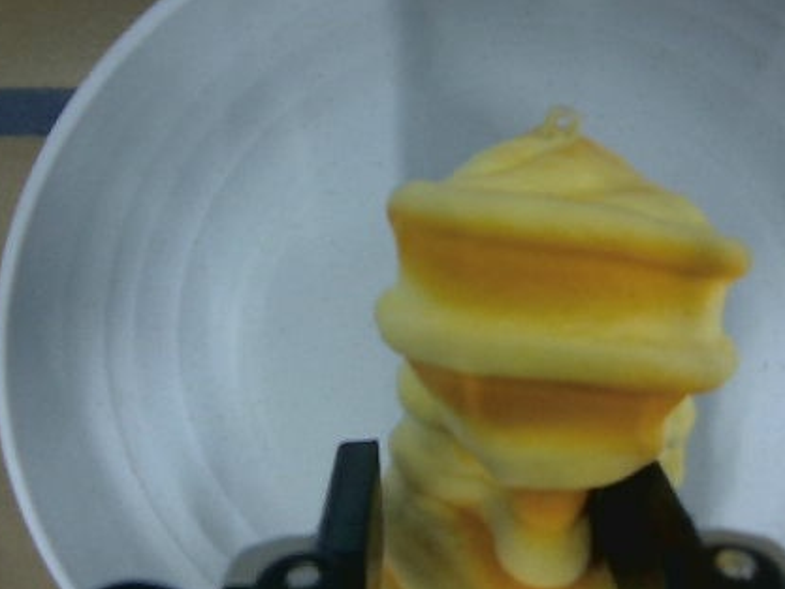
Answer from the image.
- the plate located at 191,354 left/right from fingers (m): left by 0.06
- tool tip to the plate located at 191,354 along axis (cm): 3
